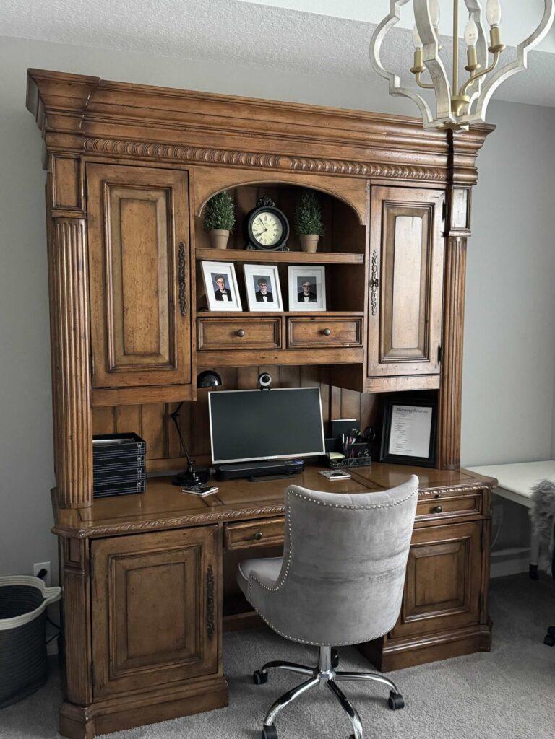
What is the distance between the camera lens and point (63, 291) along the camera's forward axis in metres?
2.37

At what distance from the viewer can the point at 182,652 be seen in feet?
8.11

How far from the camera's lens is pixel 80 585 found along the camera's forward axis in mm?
2295

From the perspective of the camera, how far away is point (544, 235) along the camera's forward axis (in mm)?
3637

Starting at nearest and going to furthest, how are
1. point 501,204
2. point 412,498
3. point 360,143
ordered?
point 412,498, point 360,143, point 501,204

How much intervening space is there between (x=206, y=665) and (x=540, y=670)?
146cm

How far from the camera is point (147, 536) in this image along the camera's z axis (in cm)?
237

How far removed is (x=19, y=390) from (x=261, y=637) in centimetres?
161

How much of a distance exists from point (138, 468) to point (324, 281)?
4.02 feet

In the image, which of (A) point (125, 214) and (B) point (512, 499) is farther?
(B) point (512, 499)

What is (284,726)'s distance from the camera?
7.90ft

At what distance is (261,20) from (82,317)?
1.34m

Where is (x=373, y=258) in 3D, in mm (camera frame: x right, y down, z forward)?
(432, -497, 2869)

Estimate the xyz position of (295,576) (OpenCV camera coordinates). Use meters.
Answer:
(0.06, 0.72, 2.21)

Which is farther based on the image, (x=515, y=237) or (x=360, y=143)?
(x=515, y=237)

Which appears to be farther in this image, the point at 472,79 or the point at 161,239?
the point at 161,239

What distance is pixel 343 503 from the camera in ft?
6.89

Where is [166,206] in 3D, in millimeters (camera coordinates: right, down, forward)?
(-439, -645, 2533)

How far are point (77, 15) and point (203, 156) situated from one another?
27.2 inches

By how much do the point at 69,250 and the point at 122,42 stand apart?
1.00m

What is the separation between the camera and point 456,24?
1.38m

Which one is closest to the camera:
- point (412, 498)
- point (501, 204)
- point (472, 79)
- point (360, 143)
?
point (472, 79)

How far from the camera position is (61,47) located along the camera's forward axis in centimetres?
269
